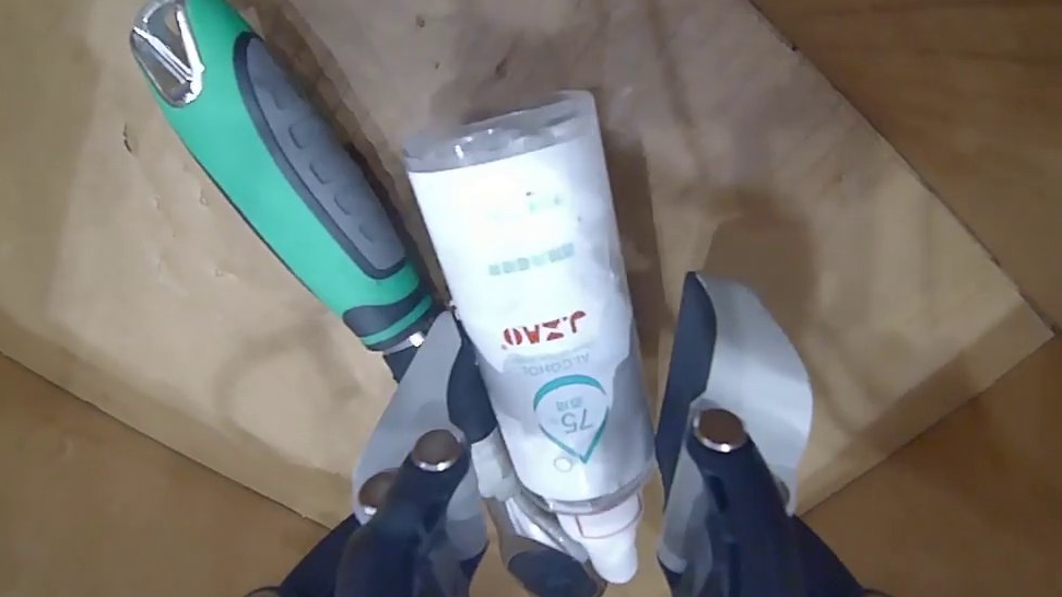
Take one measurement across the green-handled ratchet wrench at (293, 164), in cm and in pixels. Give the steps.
Actual span: about 2.7 cm
Endpoints: (237, 210), (333, 133)
Apparent span = sqrt((333 - 237)^2 + (210 - 133)^2) = 123 px
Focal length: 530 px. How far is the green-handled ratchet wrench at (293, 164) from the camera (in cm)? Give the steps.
Distance = focal length * actual span / apparent span = 530 * 2.7 / 123 = 11.6 cm
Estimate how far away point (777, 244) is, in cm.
15.4
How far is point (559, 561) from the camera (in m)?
0.14
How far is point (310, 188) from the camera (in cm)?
11.8
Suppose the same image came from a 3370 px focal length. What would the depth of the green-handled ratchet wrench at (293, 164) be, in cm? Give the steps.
Distance = focal length * actual span / apparent span = 3370 * 2.7 / 123 = 74.0 cm
